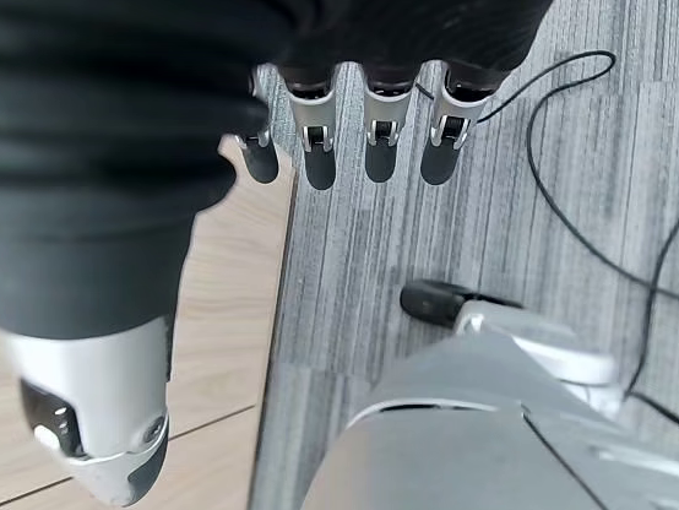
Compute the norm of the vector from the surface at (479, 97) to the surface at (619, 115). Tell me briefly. Best guess: 60.3 centimetres.
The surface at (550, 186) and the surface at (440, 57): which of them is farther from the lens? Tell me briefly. It would be the surface at (550, 186).
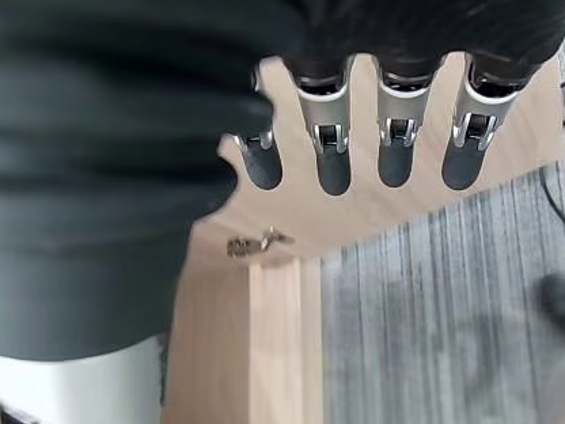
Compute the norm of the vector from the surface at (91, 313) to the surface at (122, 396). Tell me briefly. Best guess: 1.8 centimetres.
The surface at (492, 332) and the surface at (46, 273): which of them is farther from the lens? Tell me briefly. It would be the surface at (492, 332).
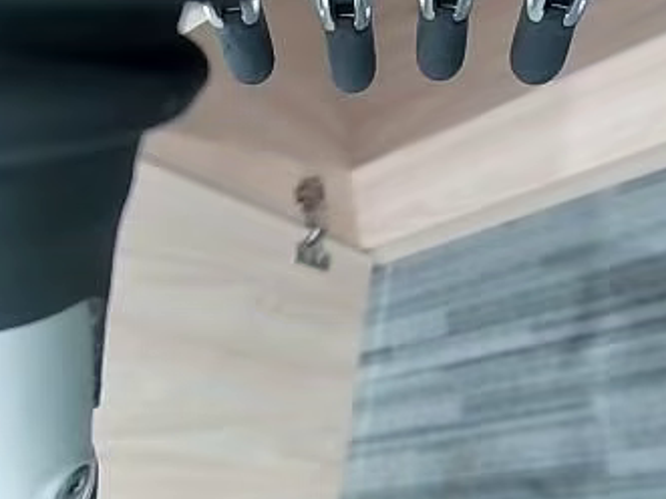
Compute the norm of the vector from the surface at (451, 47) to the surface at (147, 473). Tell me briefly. Best guess: 43.4 centimetres.
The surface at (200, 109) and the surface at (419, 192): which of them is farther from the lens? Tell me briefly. It would be the surface at (419, 192).
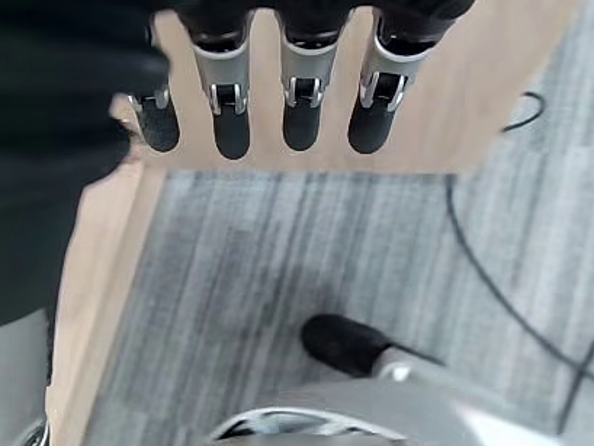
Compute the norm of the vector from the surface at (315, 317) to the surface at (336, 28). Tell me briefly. Best guess: 52.4 centimetres.
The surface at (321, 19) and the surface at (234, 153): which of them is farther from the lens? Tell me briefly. It would be the surface at (234, 153).
